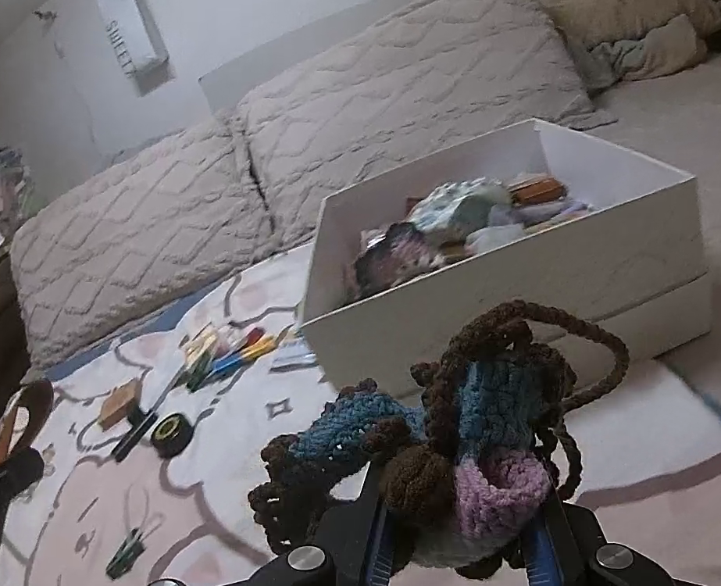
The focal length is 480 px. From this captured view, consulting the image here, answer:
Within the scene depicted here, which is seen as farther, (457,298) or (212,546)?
(212,546)

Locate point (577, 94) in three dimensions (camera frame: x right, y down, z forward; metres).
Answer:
(0.398, -0.397, 0.812)

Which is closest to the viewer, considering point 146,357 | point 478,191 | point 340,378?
point 340,378

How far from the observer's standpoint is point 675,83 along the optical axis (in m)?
0.813

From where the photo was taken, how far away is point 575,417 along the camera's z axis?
264 millimetres

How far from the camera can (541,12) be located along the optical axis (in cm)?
83.6

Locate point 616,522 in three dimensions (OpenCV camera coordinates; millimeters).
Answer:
(120, 110, 189)

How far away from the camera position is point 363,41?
90.8 centimetres

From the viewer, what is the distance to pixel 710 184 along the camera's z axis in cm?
44.4

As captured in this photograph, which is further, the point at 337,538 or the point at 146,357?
the point at 146,357

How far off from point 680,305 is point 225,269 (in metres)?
0.780

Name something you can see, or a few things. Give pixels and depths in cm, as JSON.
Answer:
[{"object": "tape roll", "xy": [173, 432], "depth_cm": 44.2}, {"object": "white box", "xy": [611, 244], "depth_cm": 25.2}]

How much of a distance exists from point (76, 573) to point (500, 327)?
46.7cm

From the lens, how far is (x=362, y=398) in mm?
114

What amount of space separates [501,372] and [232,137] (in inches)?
39.52

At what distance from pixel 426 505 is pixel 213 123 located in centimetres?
105.1

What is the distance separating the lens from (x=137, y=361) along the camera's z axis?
27.70 inches

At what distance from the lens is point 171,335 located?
715mm
